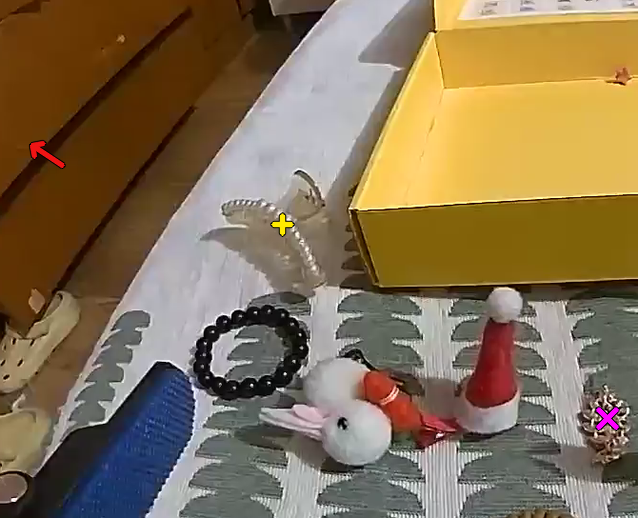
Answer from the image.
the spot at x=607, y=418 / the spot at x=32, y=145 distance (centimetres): 90
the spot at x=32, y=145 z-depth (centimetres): 86
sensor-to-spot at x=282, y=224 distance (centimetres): 35
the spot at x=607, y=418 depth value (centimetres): 24
